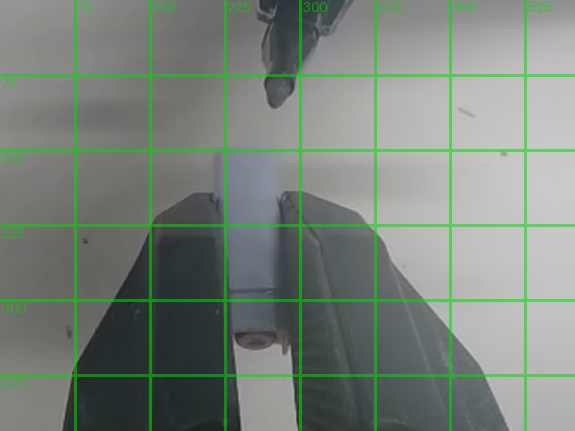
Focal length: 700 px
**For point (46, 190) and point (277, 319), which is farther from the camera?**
Point (46, 190).

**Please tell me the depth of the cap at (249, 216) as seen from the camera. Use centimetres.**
9.5 cm.

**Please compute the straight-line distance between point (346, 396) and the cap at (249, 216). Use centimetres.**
3.5 cm.

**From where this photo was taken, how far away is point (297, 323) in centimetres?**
8.5 cm.

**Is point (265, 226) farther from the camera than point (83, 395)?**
Yes.

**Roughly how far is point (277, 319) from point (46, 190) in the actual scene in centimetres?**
12.9 cm.

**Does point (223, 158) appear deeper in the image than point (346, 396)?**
Yes.

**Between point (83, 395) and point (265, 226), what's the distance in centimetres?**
3.7 cm.

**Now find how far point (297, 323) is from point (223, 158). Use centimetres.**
2.8 cm.

